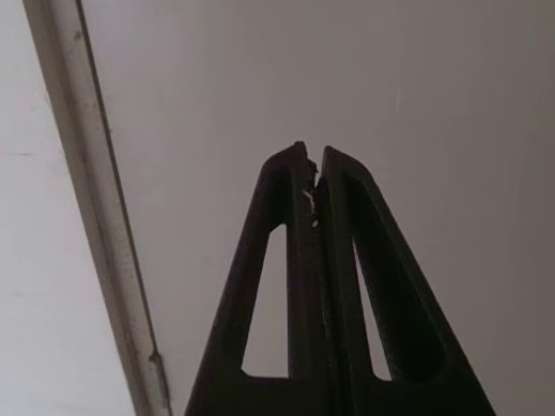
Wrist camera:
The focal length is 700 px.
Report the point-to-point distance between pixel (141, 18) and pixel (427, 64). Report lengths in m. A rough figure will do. 0.24
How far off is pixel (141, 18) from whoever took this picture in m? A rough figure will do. 0.56
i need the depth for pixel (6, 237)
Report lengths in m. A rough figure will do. 0.70
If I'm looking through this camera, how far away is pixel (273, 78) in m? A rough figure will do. 0.59
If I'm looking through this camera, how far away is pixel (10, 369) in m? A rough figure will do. 0.85
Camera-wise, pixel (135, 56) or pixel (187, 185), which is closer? pixel (135, 56)
